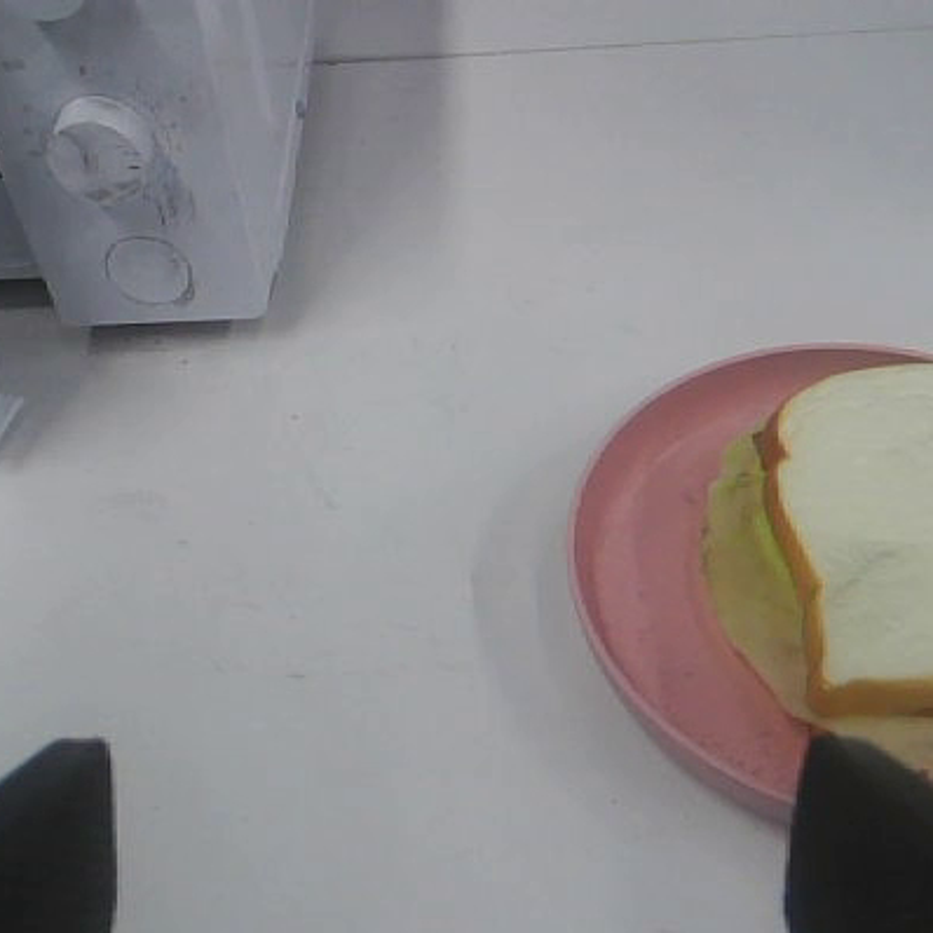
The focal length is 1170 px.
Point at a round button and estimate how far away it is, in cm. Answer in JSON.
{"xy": [151, 270], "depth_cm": 49.9}
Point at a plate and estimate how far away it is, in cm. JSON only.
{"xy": [666, 655], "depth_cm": 40.9}
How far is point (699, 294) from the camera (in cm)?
54.4
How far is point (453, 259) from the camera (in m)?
0.568
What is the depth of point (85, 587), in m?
0.451
